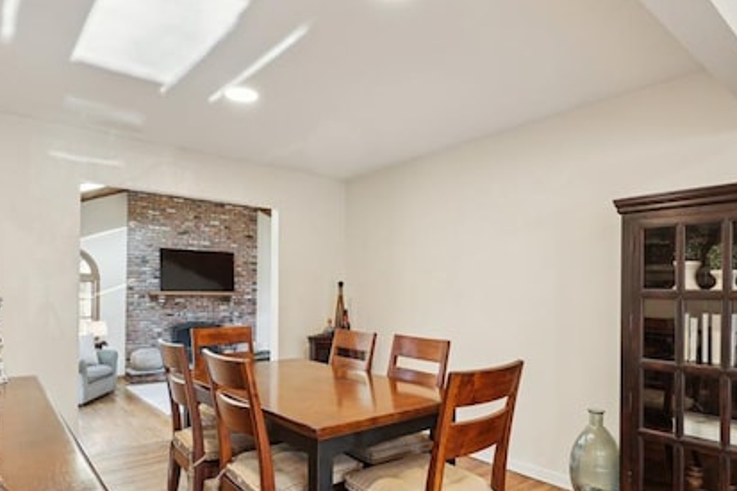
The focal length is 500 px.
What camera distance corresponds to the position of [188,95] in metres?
2.96

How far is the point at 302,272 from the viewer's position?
4.62 meters

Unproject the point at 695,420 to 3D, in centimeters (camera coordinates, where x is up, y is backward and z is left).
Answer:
(-80, -219, -149)

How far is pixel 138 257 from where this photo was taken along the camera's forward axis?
7828mm

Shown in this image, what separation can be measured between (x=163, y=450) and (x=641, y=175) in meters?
3.78

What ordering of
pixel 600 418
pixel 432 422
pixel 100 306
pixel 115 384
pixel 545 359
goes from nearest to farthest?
1. pixel 432 422
2. pixel 600 418
3. pixel 545 359
4. pixel 115 384
5. pixel 100 306

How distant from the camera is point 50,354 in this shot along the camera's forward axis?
327 cm

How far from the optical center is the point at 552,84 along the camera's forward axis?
9.16ft

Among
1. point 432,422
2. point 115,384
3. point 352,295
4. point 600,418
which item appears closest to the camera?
point 432,422

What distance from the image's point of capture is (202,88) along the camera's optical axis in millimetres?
2856

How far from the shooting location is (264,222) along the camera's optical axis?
9.20 m

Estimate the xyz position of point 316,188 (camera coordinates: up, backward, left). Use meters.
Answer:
(0.52, -4.78, 0.49)

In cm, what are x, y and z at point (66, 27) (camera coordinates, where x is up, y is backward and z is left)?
(91, -222, 128)

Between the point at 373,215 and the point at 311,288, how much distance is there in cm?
90

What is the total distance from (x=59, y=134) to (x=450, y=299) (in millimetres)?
2950

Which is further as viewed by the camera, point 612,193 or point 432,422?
point 612,193

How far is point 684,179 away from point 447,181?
5.49ft

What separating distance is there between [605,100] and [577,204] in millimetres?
609

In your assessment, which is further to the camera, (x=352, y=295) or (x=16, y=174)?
(x=352, y=295)

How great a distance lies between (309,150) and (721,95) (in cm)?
268

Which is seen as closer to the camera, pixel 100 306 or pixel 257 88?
pixel 257 88

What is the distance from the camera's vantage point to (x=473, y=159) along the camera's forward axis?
3.74m

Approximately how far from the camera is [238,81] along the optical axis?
2.77 m
